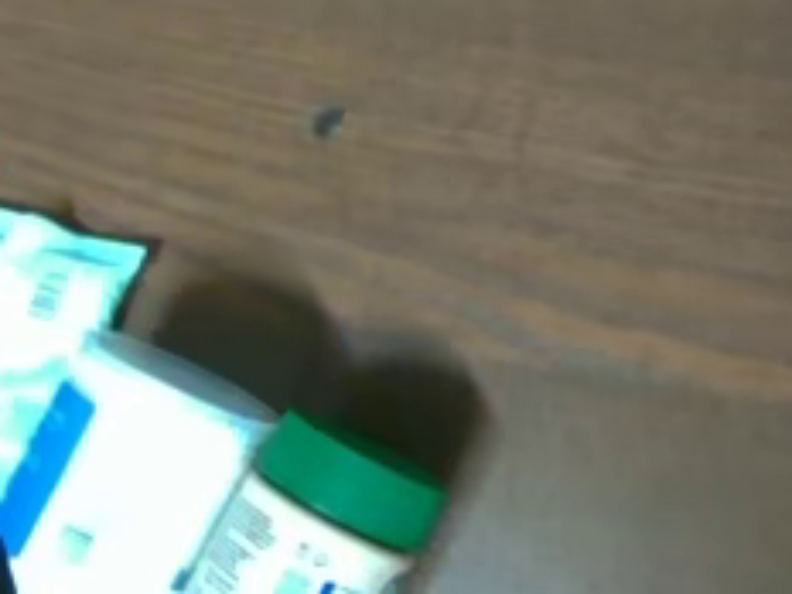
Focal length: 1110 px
If I put my fingers on the right side of the green lid, from the camera's view, are they between the green lid and the packet at (32, 278)?
No
Suppose the green lid gets towed away from the packet at (32, 278). Which side of the green lid is at the back, right or left?
Left
With y measured upward from the image's bottom edge, is the y of the green lid less than the y of the packet at (32, 278)?
Yes
